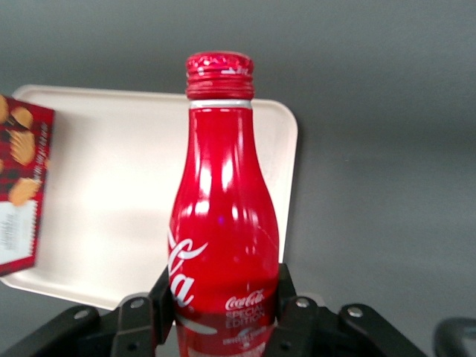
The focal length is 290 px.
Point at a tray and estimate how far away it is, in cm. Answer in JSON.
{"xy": [120, 145], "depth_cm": 35.6}
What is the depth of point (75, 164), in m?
0.367
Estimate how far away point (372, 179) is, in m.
0.304
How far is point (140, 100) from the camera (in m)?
0.352
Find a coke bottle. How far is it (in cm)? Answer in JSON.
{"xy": [224, 243], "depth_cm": 10.3}
